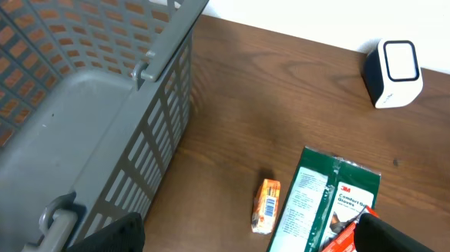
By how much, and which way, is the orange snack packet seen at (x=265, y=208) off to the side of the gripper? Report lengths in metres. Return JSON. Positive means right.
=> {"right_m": 0.03}
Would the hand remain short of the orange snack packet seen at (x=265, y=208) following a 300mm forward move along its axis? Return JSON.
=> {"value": false}
